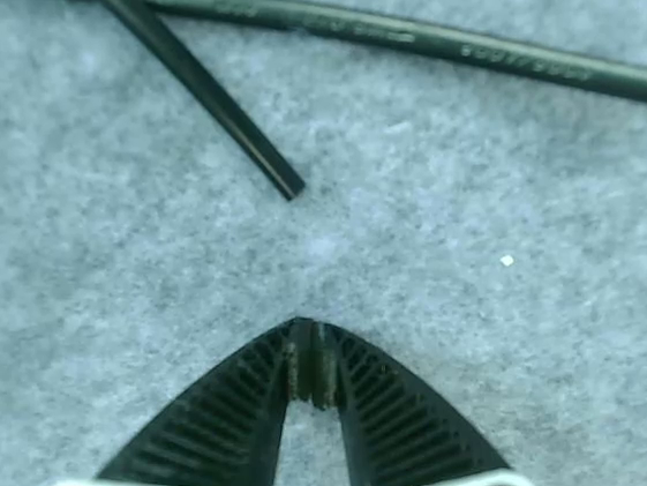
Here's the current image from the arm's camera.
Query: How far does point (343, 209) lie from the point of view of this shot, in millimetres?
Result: 101 millimetres.
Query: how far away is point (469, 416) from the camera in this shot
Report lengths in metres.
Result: 0.120 metres.
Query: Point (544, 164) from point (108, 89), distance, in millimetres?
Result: 79 millimetres.
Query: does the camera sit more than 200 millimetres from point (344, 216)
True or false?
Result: False.
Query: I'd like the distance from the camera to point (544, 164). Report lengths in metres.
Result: 0.092 metres.
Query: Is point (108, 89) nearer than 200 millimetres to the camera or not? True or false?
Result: True.
